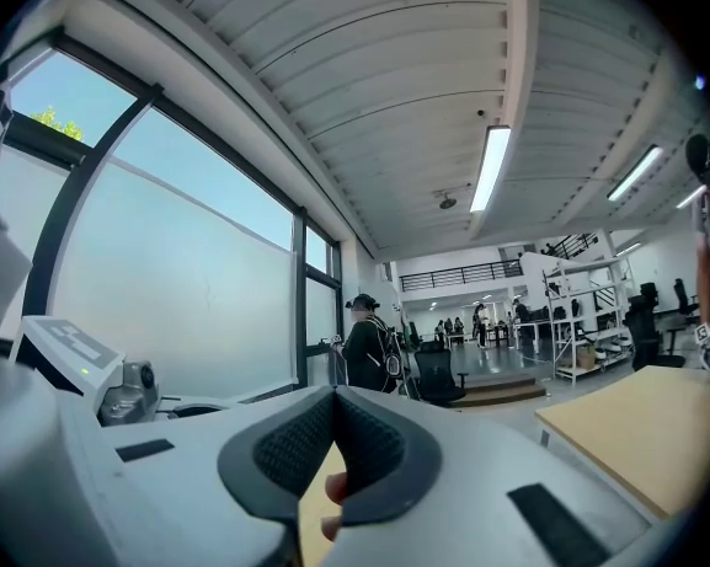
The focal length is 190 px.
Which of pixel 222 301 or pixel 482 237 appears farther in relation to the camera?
pixel 482 237

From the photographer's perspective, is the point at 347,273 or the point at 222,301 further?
the point at 347,273

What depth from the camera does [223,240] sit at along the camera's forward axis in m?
1.060

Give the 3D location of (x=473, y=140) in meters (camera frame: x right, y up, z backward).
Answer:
(1.179, 1.403, -1.441)

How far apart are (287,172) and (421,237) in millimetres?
2683

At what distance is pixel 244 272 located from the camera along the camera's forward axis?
119.7cm

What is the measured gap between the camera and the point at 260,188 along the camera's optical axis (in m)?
1.472

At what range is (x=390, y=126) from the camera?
1.363 m

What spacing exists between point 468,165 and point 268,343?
8.809 ft

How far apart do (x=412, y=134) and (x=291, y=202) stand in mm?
1360

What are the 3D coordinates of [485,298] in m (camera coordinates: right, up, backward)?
(3.516, -0.359, -4.512)

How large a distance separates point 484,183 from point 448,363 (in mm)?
2169

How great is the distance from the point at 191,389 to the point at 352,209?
8.245ft

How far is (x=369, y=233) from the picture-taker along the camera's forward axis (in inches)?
125.19

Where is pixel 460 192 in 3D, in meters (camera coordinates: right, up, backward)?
(1.412, 1.210, -2.203)

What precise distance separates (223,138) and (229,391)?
5.979 feet

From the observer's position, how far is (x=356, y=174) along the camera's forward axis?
1914 millimetres

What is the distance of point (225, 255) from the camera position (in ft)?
3.507

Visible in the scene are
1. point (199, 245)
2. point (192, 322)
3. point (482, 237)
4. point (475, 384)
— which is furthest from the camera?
point (482, 237)

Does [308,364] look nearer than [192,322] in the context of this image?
No

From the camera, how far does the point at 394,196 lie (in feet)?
7.554

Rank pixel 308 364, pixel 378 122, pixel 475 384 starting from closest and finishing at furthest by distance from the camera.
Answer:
pixel 378 122 → pixel 308 364 → pixel 475 384

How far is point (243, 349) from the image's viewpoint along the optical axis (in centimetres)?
107.8
